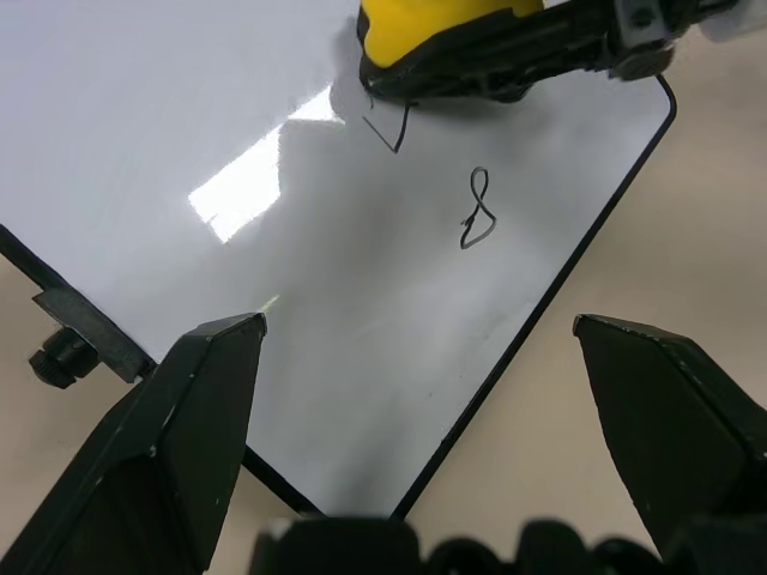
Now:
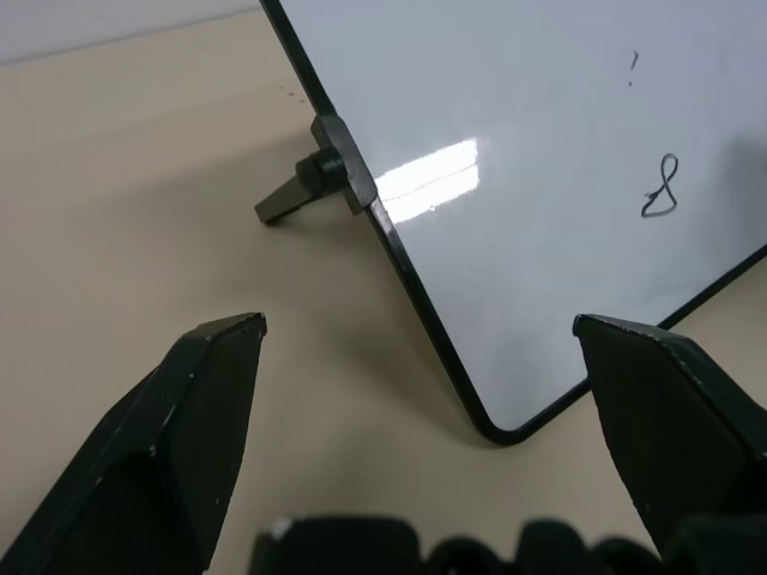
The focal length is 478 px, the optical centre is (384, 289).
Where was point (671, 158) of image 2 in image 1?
[480, 172]
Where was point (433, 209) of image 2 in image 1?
hidden
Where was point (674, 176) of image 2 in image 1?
[486, 191]
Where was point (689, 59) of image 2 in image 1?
hidden
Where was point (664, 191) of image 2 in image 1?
[480, 210]
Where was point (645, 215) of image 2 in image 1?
[464, 245]
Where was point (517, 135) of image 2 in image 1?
[299, 215]
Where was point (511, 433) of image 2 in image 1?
hidden
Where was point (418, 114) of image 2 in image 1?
[171, 237]
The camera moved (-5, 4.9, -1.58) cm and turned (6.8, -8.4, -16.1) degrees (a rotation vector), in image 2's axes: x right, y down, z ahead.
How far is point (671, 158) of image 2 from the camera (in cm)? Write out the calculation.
Same point in image 1: (480, 172)
Lens distortion: small
Without the rotation = (480, 172) rotated by (-6.8, 8.4, 16.1) degrees = (574, 268)
Parallax in y = 268 - 158 = 110 px
Pixels from centre = 268 - 289 = -21 px
Depth = (focal length * move down - pixels from centre * move ahead) / parallax = (478 * 4.9 - (-21) * (-1.58)) / 110 = (2342.2 - 33.18) / 110 = 2309.02 / 110 = 21.0 cm
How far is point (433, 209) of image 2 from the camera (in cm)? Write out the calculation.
Same point in image 1: hidden, so can't triangulate
Estimated depth ≈ 16.5 cm
